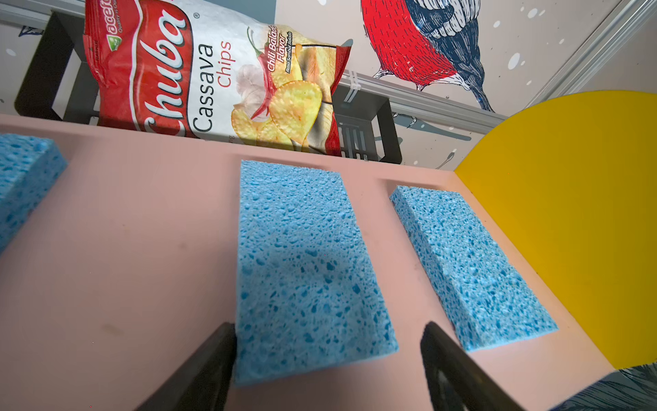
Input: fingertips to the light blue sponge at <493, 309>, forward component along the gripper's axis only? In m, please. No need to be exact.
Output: 0.04 meters
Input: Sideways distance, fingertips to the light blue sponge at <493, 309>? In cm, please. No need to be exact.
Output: 11 centimeters right
